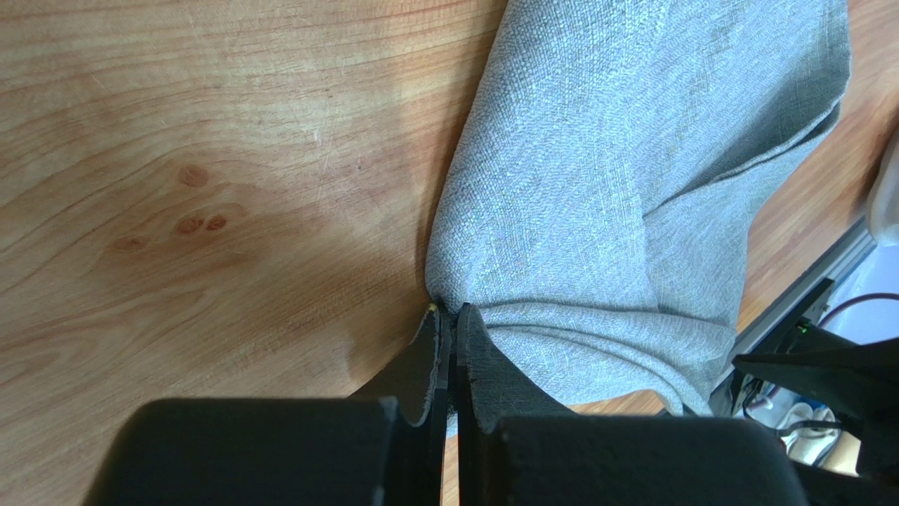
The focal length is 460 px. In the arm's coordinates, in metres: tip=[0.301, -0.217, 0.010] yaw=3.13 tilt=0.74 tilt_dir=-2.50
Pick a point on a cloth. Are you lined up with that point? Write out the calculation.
Cloth: pixel (657, 106)
Going straight down, the gripper lands at: (442, 306)
Gap right in the image ~ 0.097 m
Gap up in the image ~ 0.058 m
Image right, in the arm's axes = (cos(yaw), sin(yaw)) = (cos(3.13), sin(3.13)) = (-1.000, 0.012)
Image up, in the arm's axes = (-sin(yaw), cos(yaw)) = (-0.012, -1.000)
Move = gap right * image right + gap up * image up = 0.097 * (-1.000, 0.012) + 0.058 * (-0.012, -1.000) = (-0.098, -0.057) m
Target = tip + move = (0.301, -0.217) + (-0.098, -0.057) = (0.203, -0.274) m
Length of the move = sqrt((-0.098)**2 + (-0.057)**2) = 0.113 m
Lined up (within 0.02 m)? 0.113 >= 0.02, so no
